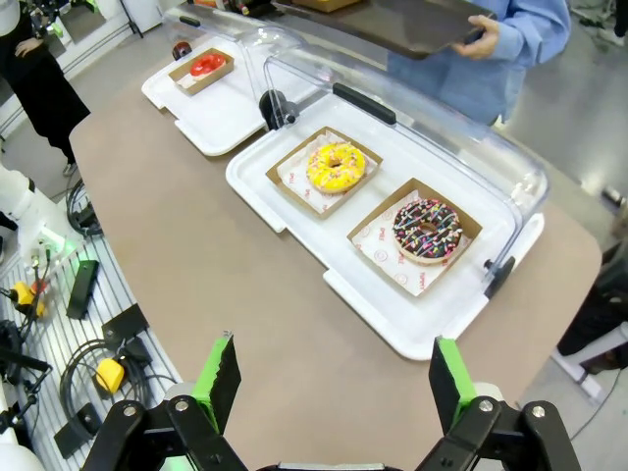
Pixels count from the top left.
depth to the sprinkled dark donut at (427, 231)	17.9 inches
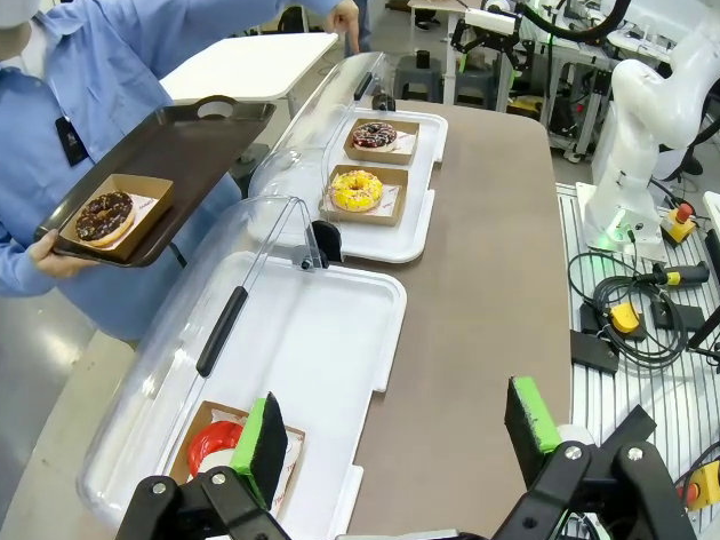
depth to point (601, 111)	77.4 inches
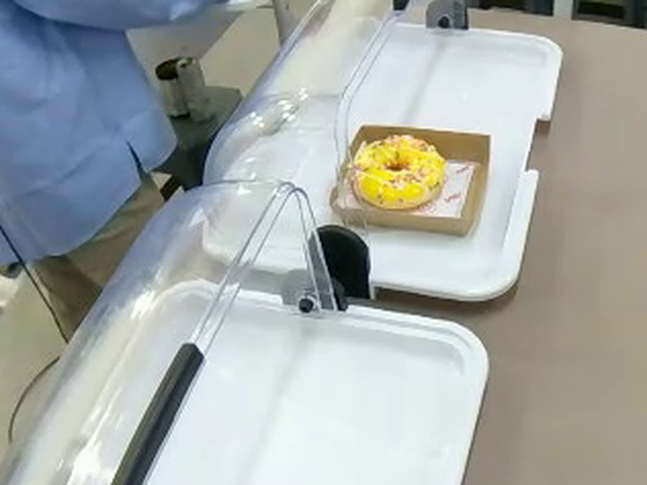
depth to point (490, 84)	34.3 inches
